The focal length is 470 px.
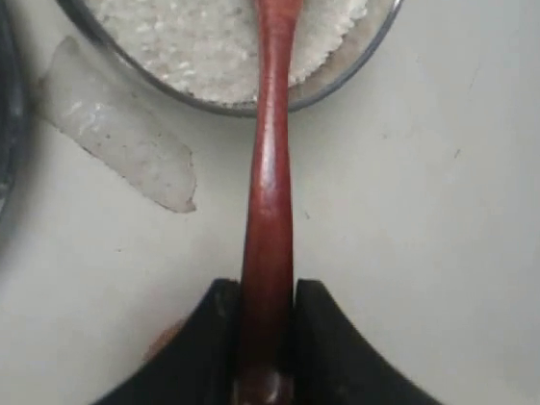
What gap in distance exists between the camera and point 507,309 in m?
0.47

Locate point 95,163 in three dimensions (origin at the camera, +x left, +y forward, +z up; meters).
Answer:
(0.070, 0.192, 0.016)

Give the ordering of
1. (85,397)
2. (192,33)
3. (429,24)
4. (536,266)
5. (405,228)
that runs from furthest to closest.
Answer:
1. (536,266)
2. (405,228)
3. (429,24)
4. (85,397)
5. (192,33)

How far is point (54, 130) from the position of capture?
179 mm

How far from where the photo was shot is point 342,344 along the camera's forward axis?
86 mm

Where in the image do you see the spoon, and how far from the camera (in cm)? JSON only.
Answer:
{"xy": [270, 167], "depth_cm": 11.0}

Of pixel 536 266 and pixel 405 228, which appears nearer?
pixel 405 228

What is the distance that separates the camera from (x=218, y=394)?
0.256ft

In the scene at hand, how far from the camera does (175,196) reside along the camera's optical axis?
21.7cm

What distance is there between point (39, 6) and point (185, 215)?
103mm

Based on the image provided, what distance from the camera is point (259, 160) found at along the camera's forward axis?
11.1 centimetres

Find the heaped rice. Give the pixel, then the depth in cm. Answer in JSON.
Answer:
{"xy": [175, 25], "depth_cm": 13.6}

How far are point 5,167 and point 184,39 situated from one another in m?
0.08

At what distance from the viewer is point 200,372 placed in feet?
0.25

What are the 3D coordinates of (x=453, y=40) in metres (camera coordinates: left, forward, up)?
(-0.119, 0.305, 0.104)

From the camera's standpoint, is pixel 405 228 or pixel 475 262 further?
pixel 475 262

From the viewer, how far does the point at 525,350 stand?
521mm

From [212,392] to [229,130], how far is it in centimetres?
16.5

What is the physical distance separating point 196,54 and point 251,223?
62mm
